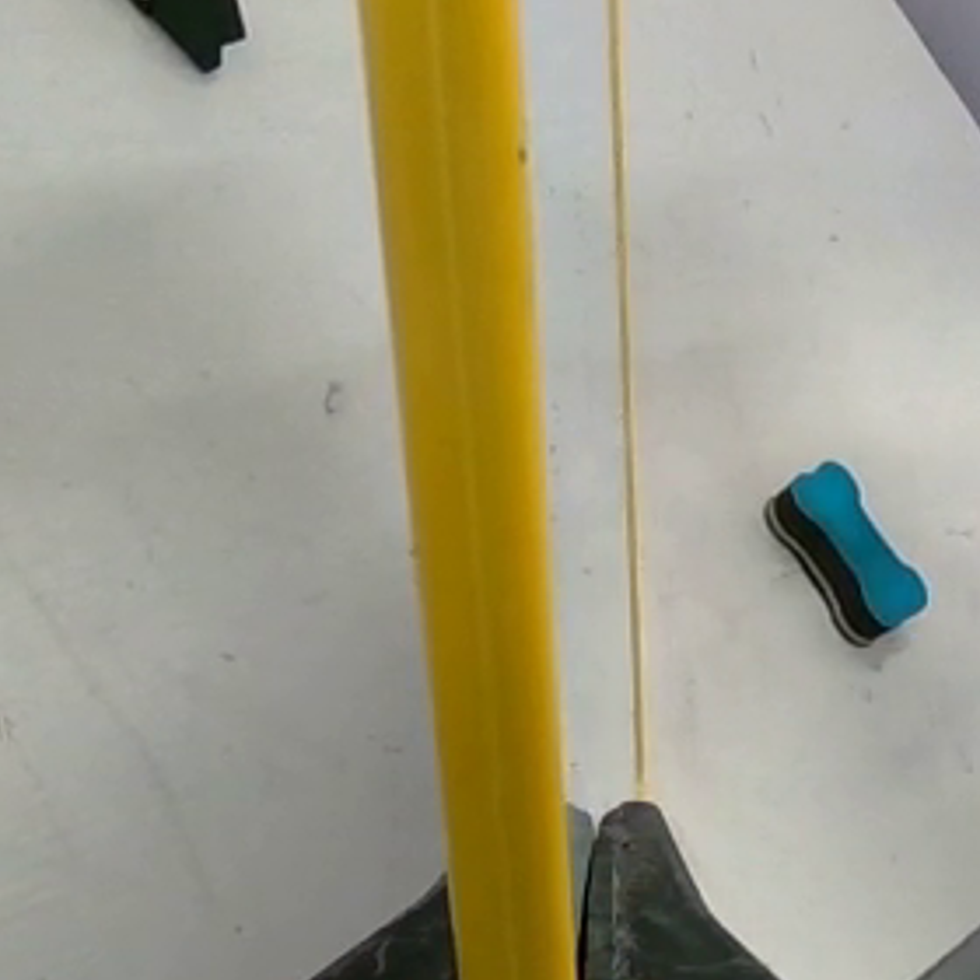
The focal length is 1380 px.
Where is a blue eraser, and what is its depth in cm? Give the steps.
Position in the image: (873, 593)
Endpoints: (797, 482), (897, 629)
Size in pixels = √((897 − 797)² + (629 − 482)²) = 178 px
True size ≈ 7.1 cm
Distance from the camera = focal length × true size / size in pixels = 1380 × 7.1 / 178 = 55.0 cm
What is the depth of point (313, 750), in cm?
40.7
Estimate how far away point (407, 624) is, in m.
0.444
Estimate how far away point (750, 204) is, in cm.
64.0
